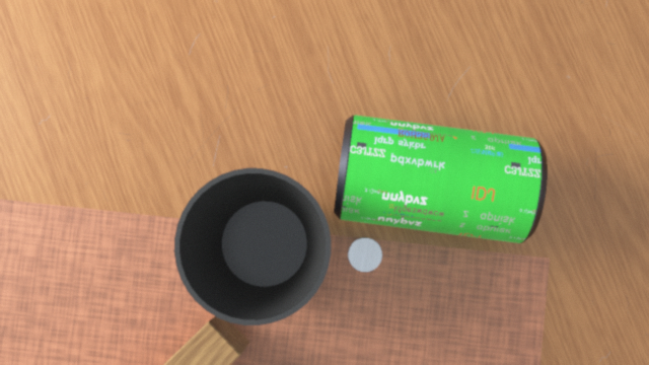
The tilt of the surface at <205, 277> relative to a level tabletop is 80 degrees.
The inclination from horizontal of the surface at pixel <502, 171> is 11 degrees.
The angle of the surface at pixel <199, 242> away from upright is 10 degrees.
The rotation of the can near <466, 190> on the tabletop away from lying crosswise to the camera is 8 degrees.
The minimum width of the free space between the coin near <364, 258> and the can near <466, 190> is 1.9 centimetres.
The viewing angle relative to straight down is 4 degrees.
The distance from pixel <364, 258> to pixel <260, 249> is 6.9 centimetres.
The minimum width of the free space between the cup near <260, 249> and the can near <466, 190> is 1.2 centimetres.
